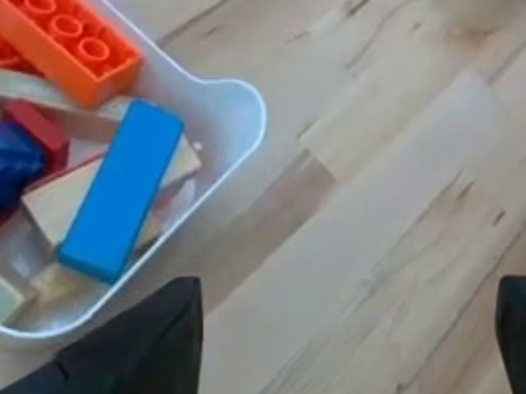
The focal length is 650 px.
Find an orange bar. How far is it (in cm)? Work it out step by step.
Position in the image: (46, 22)
Edge pixels: (34, 66), (86, 7)
Apparent size = sqrt((86 - 34)^2 + (66 - 7)^2) = 79 px
Real size ≈ 3.7 cm
Distance = focal length * real size / apparent size = 650 * 3.7 / 79 = 30.4 cm
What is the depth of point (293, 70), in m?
0.394
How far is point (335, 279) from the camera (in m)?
0.350
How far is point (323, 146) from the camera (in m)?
0.380
